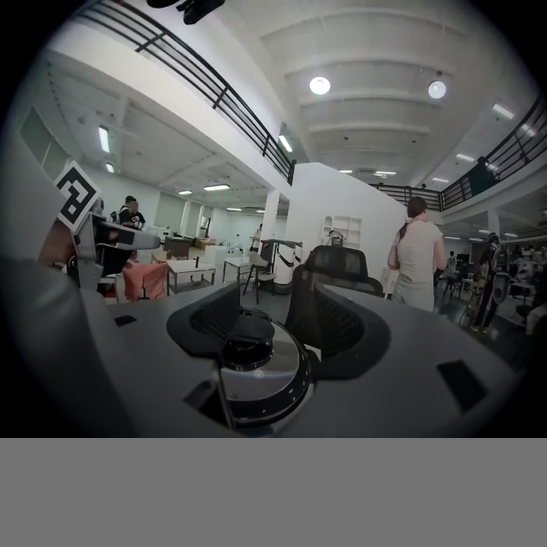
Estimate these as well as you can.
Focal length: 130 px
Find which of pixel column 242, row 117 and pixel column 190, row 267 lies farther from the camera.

That would be pixel column 242, row 117.

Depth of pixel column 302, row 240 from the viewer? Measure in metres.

Looks like 3.62 m.

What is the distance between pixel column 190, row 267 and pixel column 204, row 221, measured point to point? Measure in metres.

Estimated: 4.98 m.

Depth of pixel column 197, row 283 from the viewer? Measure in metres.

Looks like 1.92 m.

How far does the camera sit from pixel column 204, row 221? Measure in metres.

Somewhere near 6.05 m.

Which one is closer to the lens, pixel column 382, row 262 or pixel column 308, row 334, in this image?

Should be pixel column 308, row 334.

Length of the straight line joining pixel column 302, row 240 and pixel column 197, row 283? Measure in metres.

About 2.74 m apart.

